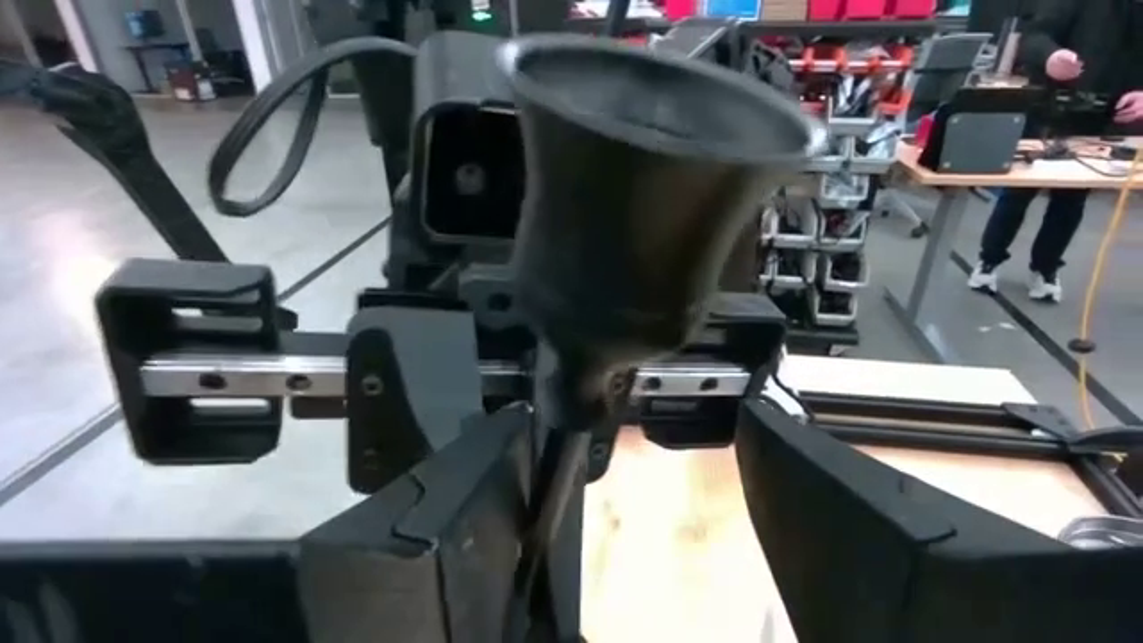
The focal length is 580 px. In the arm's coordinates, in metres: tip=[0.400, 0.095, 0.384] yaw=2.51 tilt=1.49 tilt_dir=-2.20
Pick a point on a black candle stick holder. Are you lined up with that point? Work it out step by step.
Black candle stick holder: pixel (636, 197)
Spot straight below the gripper: (631, 424)
Offset right in the picture: about -0.001 m
Offset up in the picture: about -0.021 m (measured in the arm's xy plane; from this camera angle, the point appears above the landing spot)
Picture right, in the arm's axes = (cos(yaw), sin(yaw)) = (cos(2.51), sin(2.51)) = (-0.807, 0.590)
Picture up, in the arm's axes = (-sin(yaw), cos(yaw)) = (-0.590, -0.807)
Move = offset right * picture right + offset up * picture up = -0.001 * (-0.807, 0.590) + (-0.021) * (-0.590, -0.807) = (0.013, 0.016) m
New position = tip + move = (0.400, 0.095) + (0.013, 0.016) = (0.413, 0.111) m
Length of the move = sqrt(0.013^2 + 0.016^2) = 0.021 m
Lined up (within 0.02 m)? 0.021 >= 0.02, so no
